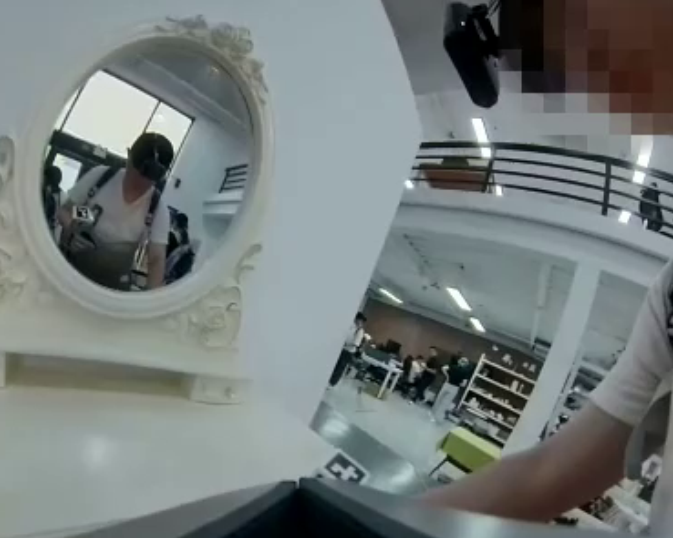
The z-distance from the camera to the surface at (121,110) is 0.46 m.
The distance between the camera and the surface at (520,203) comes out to 2.50 m.
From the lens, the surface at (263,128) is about 0.67 m away.
